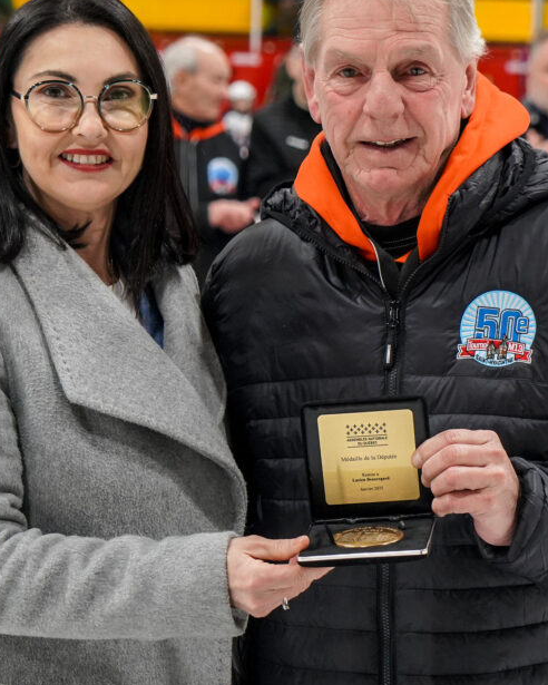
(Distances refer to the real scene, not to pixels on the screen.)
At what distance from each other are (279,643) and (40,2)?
71cm

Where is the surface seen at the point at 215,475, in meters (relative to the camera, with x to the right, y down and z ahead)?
(-0.06, 0.13, 1.53)

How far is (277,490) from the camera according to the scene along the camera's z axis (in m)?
1.60

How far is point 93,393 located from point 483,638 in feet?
1.53

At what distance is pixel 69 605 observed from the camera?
1.33 metres

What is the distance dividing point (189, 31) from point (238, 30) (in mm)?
441

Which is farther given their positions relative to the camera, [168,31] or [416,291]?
[168,31]

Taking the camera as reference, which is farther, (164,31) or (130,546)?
(164,31)

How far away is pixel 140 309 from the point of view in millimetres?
1618

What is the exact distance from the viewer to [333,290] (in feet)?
5.20

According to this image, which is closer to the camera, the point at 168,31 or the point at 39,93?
the point at 39,93

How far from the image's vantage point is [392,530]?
1390mm

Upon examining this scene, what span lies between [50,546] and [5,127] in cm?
46

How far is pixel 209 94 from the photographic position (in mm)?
5104

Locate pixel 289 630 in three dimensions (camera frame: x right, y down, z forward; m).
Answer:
(0.02, 0.30, 1.58)

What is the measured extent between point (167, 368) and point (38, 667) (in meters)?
0.32

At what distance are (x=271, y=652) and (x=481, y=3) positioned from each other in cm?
1059

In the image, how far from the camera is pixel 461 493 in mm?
1374

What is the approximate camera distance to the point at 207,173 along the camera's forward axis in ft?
16.3

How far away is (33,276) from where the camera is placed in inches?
58.2

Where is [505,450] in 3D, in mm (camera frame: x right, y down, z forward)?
(223, 104, 1451)

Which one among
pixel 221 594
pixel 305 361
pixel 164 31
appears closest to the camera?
pixel 221 594

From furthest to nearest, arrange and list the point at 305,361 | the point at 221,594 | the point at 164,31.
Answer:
1. the point at 164,31
2. the point at 305,361
3. the point at 221,594
